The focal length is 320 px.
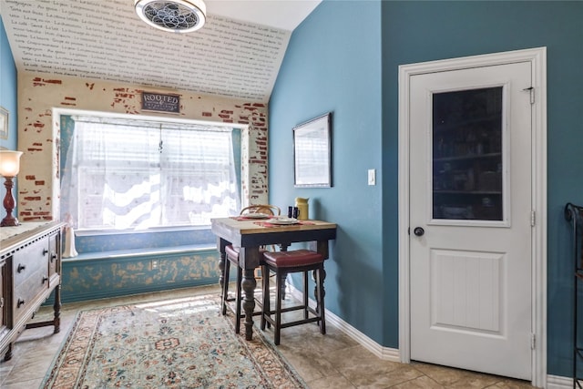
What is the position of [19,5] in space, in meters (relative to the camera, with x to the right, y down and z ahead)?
(-2.41, -1.68, 2.81)

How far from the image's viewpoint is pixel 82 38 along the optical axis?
3.17m

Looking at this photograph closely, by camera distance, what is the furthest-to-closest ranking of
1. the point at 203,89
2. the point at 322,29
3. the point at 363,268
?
the point at 203,89
the point at 322,29
the point at 363,268

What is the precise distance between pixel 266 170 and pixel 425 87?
8.71 feet

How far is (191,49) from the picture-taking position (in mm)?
3529

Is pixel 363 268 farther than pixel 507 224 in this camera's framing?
Yes

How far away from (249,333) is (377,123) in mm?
1870

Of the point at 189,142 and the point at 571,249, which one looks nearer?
the point at 571,249

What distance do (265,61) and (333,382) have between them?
11.3 feet

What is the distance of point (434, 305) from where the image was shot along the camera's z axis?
2139 millimetres

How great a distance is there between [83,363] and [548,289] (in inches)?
118

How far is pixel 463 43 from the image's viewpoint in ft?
6.70

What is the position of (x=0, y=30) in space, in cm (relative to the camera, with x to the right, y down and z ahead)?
(-260, -146, 283)

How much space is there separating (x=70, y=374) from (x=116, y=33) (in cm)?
304

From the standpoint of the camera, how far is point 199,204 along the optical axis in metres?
4.39

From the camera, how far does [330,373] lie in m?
2.03

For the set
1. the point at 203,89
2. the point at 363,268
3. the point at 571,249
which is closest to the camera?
the point at 571,249

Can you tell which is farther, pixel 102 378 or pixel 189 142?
pixel 189 142

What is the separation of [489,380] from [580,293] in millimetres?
740

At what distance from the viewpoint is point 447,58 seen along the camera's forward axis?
2070mm

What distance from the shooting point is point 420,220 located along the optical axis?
84.4 inches

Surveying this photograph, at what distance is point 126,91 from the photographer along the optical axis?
3.72m

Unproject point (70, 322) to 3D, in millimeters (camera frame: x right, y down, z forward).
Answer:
(-1988, 1148, 2848)
